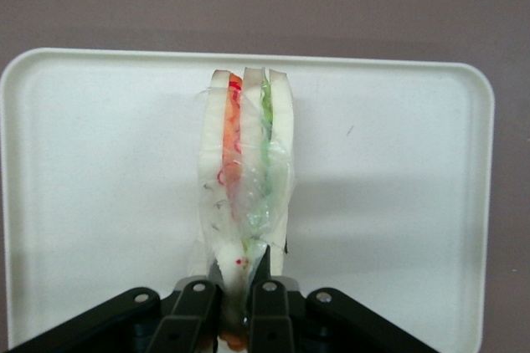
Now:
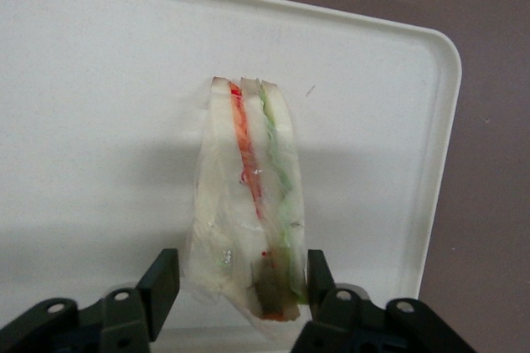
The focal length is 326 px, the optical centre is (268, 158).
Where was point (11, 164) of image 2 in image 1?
[107, 216]
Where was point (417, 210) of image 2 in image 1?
[468, 233]
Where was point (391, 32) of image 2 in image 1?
[419, 70]
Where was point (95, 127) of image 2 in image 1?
[170, 180]
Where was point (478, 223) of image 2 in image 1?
out of view
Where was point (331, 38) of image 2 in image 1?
[363, 83]
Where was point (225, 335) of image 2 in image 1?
out of view
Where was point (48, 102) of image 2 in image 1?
[133, 163]
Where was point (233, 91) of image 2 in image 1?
moved
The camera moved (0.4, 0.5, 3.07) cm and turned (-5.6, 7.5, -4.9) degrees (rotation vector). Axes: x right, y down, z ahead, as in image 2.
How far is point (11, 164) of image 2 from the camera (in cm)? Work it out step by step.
Match in image 1: (107, 216)
Lens distortion: small
Without the rotation = (107, 216) rotated by (5.6, -7.5, 4.9) degrees = (49, 170)
Disparity in x = 49 - 11 = 38 px
Pixels from centre = 49 - 268 = -219 px
Depth = (focal length * move right - pixels from centre * move ahead) / disparity = (326 * 0.4 - (-219) * 3.07) / 38 = (130.4 - (-672.33)) / 38 = 802.73 / 38 = 21.1 cm
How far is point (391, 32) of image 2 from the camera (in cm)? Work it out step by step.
Match in image 1: (419, 70)
Lens distortion: small
Without the rotation = (419, 70) rotated by (5.6, -7.5, 4.9) degrees = (381, 52)
Disparity in y = 52 - 32 = 20 px
Pixels from centre = 52 - 158 = -106 px
Depth = (focal length * move down - pixels from centre * move ahead) / disparity = (326 * 0.5 - (-106) * 3.07) / 20 = (163 - (-325.42)) / 20 = 488.42 / 20 = 24.4 cm
